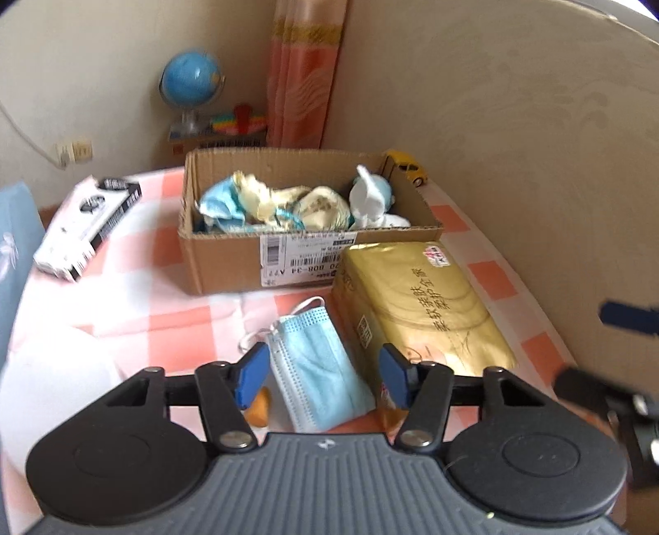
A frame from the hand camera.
<question>I'm wondering how far the surface at 381,450 is from the surface at 120,338.</question>
<answer>about 0.237 meters</answer>
<question>In this image, is the surface at 120,338 over 0.29 meters away from the camera? Return a boolean.</question>
<answer>false</answer>
<question>is the surface at 367,24 closer than 0.9 meters to the camera
Return a boolean.</question>
<answer>true</answer>
